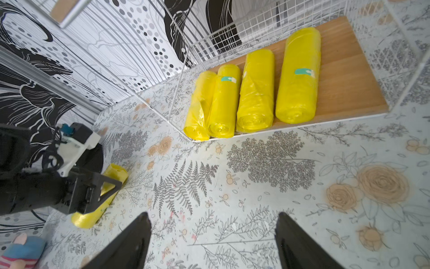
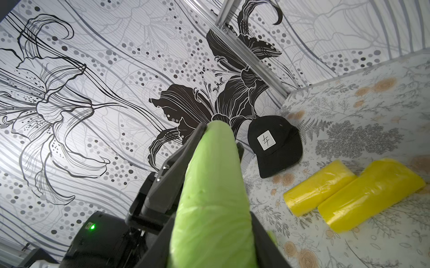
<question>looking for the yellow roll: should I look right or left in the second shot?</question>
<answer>Right.</answer>
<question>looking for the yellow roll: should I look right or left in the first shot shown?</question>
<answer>Right.</answer>
